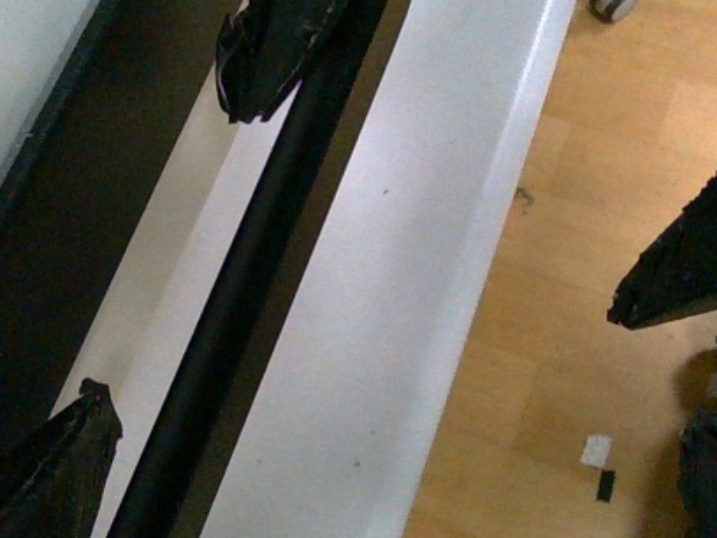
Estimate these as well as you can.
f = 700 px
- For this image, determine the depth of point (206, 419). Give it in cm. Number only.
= 8.7
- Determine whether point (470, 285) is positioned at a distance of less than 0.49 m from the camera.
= yes
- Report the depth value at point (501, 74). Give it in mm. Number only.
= 290
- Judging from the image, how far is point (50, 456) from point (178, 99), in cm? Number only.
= 5.6
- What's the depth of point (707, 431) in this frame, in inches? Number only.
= 3.7
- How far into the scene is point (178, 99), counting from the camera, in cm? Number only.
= 10.8
